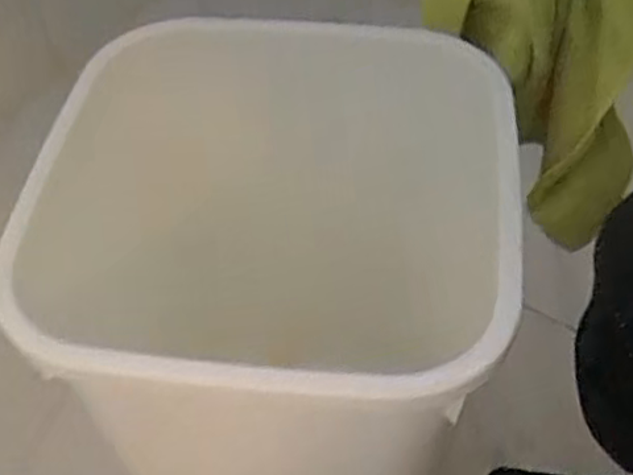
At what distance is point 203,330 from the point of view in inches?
24.62

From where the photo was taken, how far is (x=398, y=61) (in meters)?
0.487

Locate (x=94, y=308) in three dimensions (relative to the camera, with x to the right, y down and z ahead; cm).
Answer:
(-16.7, 5.3, 58.1)

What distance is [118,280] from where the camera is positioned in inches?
22.68

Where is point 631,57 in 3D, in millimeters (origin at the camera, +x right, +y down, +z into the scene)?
(181, -104, 442)

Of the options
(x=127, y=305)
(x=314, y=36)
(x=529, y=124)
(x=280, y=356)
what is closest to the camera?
(x=314, y=36)

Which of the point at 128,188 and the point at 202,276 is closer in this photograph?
the point at 128,188

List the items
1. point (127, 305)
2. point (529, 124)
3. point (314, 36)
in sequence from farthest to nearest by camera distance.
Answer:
point (127, 305)
point (529, 124)
point (314, 36)

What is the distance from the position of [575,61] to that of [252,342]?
341 mm

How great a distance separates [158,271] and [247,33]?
211 millimetres

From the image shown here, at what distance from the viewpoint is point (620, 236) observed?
1.512ft

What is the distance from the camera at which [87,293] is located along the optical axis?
57.3 cm

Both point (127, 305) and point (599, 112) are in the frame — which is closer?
point (599, 112)

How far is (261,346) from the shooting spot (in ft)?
2.139

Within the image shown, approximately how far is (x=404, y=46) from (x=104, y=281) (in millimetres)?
277

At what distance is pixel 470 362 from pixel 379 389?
1.58 inches

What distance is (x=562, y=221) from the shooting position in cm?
50.8

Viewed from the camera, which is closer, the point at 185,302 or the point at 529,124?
the point at 529,124

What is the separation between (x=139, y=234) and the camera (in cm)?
56.0

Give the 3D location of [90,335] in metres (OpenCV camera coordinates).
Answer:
(-0.172, 0.075, 0.588)

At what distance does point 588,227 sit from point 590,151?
0.202 ft

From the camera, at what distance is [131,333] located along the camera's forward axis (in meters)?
0.599

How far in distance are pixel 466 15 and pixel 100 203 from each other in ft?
0.895
